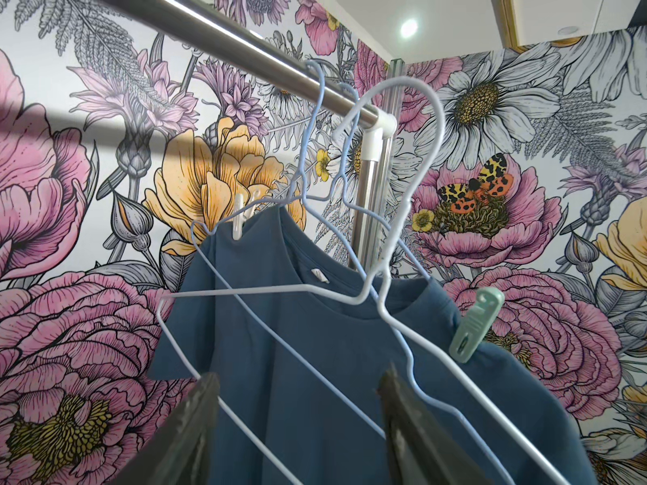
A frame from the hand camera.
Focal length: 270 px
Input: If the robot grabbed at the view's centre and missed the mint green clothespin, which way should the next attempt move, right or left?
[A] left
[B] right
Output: B
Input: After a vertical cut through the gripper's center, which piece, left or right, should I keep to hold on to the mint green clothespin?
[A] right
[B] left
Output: A
